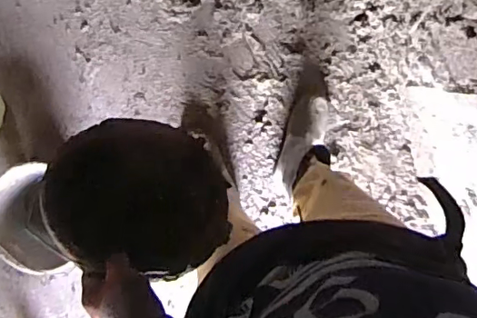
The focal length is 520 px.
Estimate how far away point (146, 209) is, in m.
0.672
